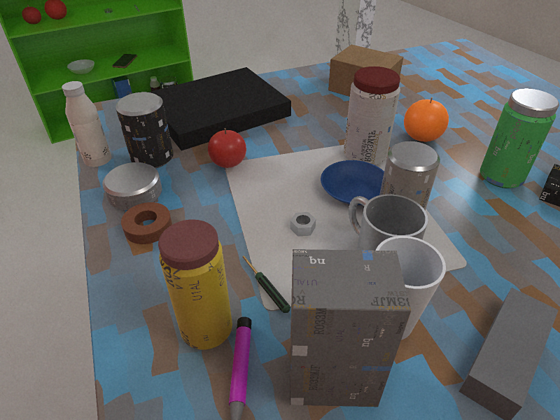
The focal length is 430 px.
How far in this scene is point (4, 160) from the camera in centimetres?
183.7

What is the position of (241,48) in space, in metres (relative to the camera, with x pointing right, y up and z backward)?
(-0.243, 1.026, -2.733)

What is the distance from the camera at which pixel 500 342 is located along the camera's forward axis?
0.452 m

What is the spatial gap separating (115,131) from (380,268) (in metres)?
0.652

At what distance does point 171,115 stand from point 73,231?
3.020 feet

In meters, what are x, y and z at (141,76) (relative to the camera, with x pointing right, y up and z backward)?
(-0.705, 0.676, -2.179)

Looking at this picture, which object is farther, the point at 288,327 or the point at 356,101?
the point at 356,101

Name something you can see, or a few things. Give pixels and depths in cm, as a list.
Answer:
- jar (371, 114): 66.8 cm
- bowl (352, 180): 70.5 cm
- block (509, 355): 44.1 cm

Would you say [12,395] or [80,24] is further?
[80,24]

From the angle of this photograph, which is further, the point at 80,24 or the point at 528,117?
the point at 80,24

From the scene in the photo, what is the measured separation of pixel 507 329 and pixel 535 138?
1.025ft

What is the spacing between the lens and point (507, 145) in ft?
2.129

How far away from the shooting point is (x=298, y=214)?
62.5 centimetres

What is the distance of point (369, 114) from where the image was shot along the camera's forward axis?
26.34 inches

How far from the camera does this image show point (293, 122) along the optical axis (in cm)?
85.2

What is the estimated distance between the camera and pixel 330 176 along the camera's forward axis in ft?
2.298

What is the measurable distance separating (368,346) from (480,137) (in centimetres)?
59.8

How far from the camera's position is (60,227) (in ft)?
5.027
